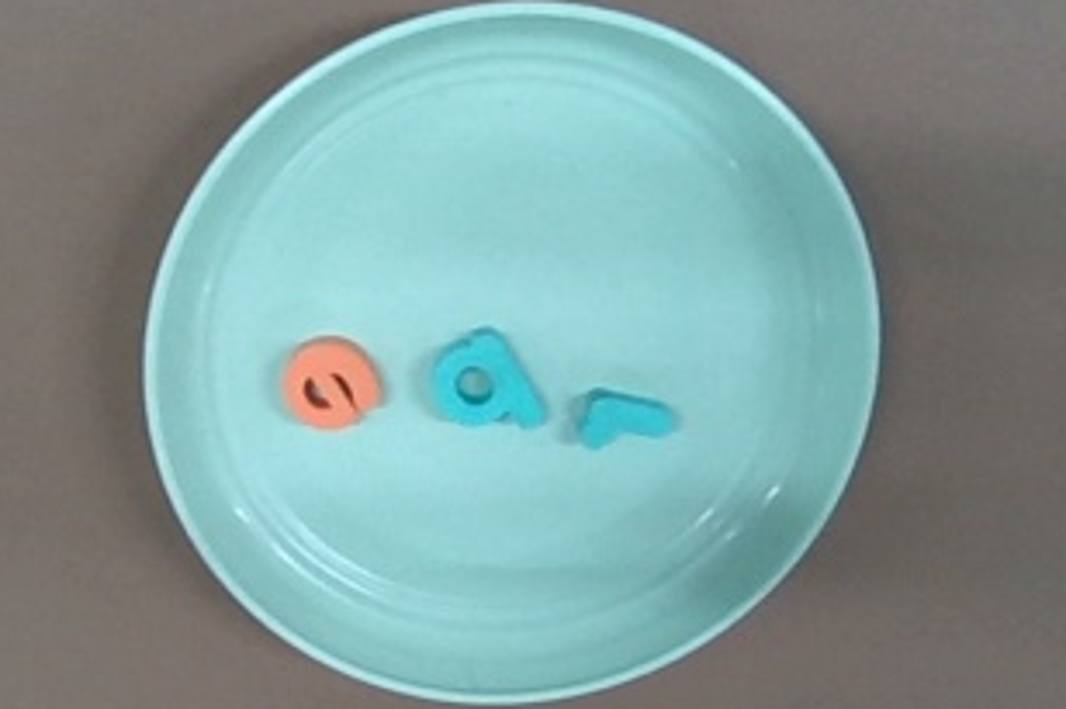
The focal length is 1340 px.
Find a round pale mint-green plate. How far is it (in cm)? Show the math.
Pixel: (517, 354)
Edge pixels: (147, 352), (877, 352)
Size in the image = 877 - 147 = 730 px
Physical size ~ 19.6 cm
Depth = focal length * physical size / size in the image = 1340 * 19.6 / 730 = 36.0 cm
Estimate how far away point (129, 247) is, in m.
0.362
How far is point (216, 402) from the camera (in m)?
0.373
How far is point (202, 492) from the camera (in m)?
0.374
